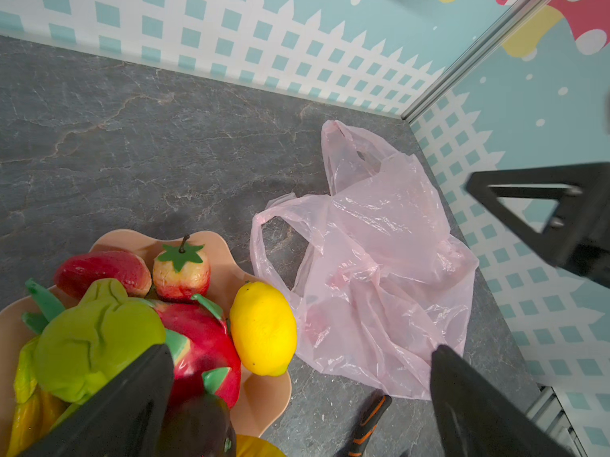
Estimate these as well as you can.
Q: Dragging the mouse pointer from the red fruit at (115,263) to the lemon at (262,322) in this image, which way would it move, left or right?
1. right 2. left
A: 1
Q: If I stand where the camera is, which way do I move my hand to go from the red fruit at (115,263) to the lemon, right or left?
1. right 2. left
A: 1
